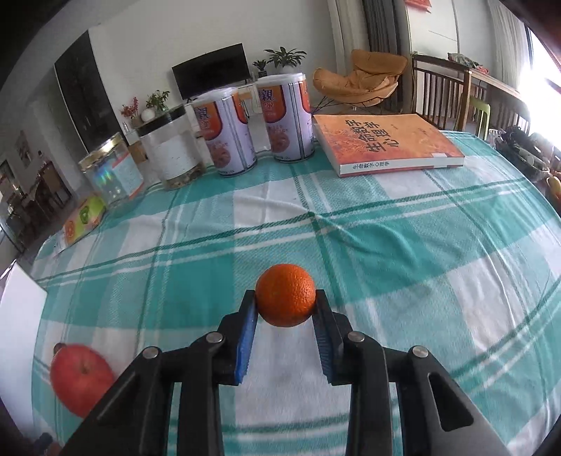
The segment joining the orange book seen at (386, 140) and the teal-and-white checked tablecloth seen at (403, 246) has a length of 162 millimeters.
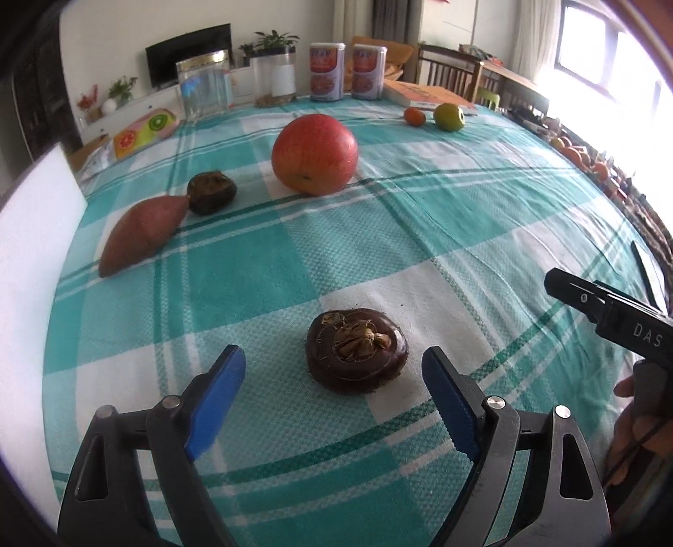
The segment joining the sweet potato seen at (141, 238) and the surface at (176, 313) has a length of 64 millimeters.
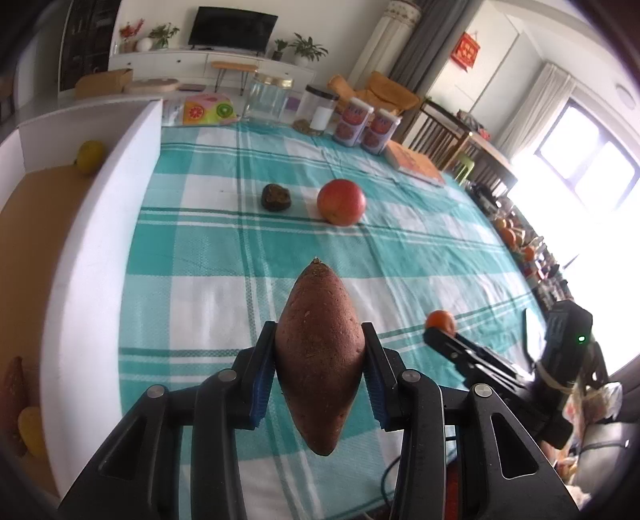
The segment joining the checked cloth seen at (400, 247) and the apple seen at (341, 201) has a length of 139 millimeters.
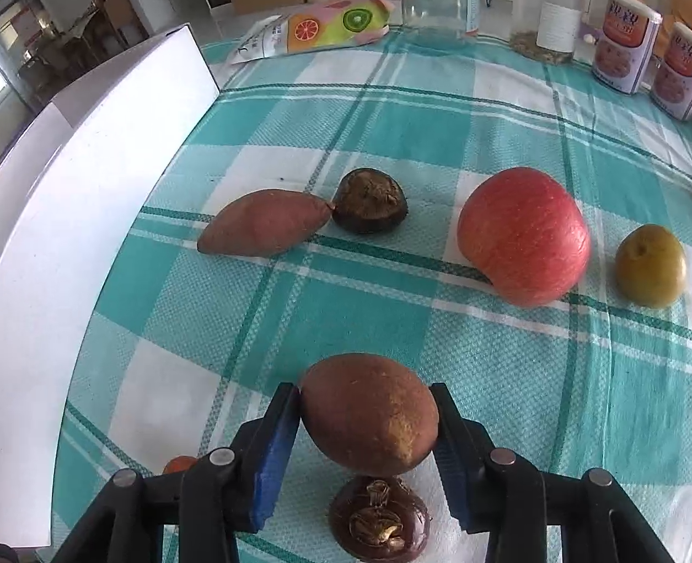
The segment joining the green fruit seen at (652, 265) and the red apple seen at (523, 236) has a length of 90 millimeters.
